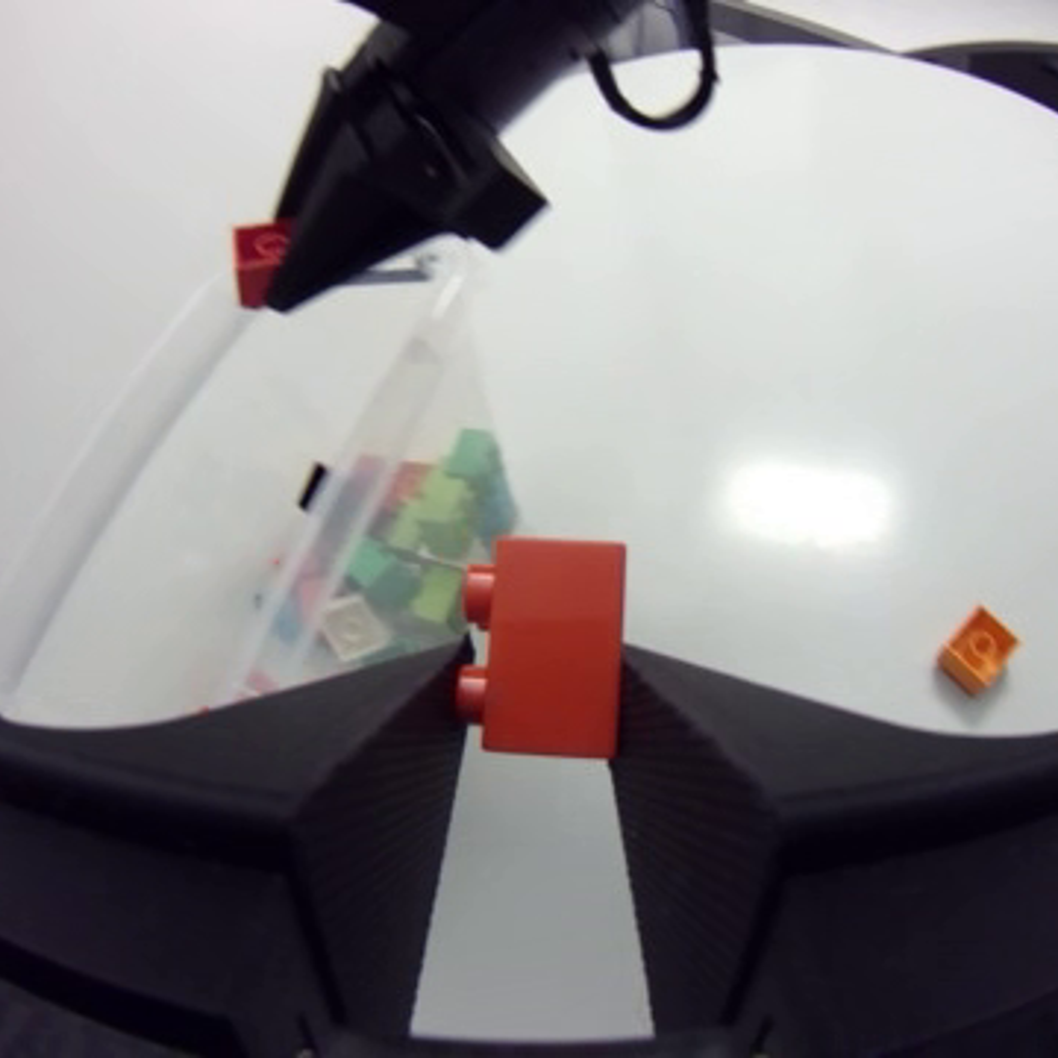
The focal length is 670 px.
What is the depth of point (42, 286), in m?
0.44
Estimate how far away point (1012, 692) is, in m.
0.26
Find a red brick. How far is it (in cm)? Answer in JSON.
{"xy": [553, 645], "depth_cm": 10.0}
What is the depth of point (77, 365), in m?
0.49
